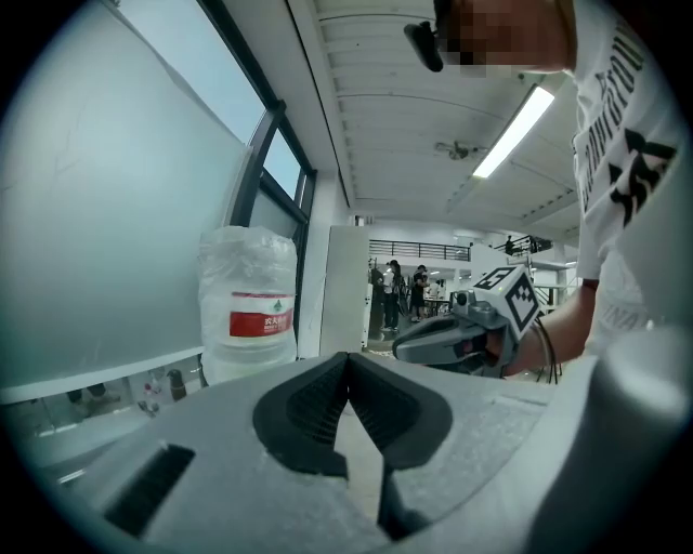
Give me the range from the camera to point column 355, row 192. 2.78 metres
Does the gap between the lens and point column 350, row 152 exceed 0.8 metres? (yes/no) yes
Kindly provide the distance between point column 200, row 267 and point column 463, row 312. 0.54 metres
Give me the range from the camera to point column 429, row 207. 2.95 metres
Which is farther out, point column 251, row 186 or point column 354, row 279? point column 354, row 279
